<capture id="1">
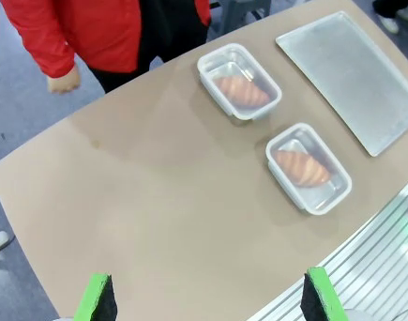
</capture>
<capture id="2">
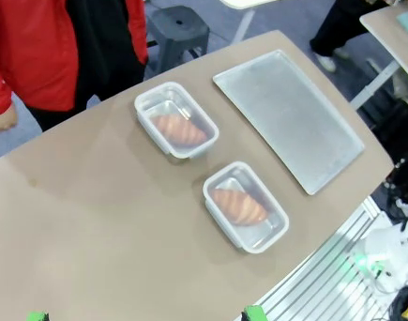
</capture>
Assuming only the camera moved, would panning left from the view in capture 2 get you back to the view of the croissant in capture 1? yes
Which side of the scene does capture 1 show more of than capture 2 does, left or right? left
